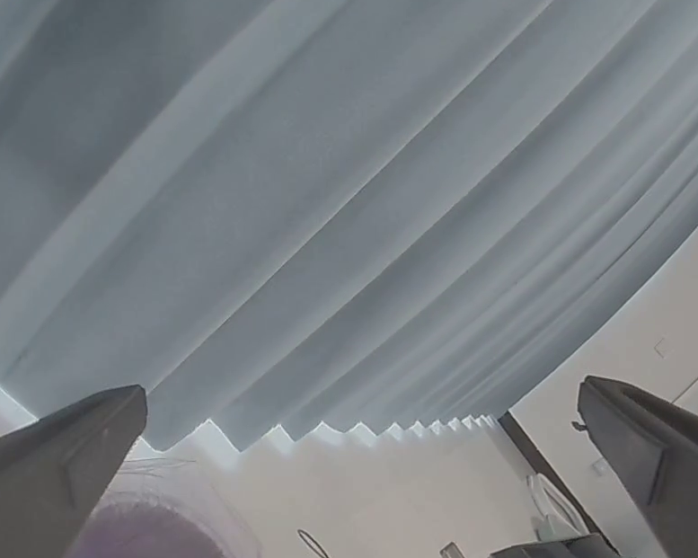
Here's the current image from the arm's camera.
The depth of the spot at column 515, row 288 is 44.7 inches.
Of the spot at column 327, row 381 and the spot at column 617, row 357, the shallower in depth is the spot at column 327, row 381.
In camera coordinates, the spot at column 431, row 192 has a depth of 23.1 inches.
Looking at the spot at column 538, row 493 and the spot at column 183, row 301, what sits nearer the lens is the spot at column 183, row 301.
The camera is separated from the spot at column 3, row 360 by 20.6 inches.
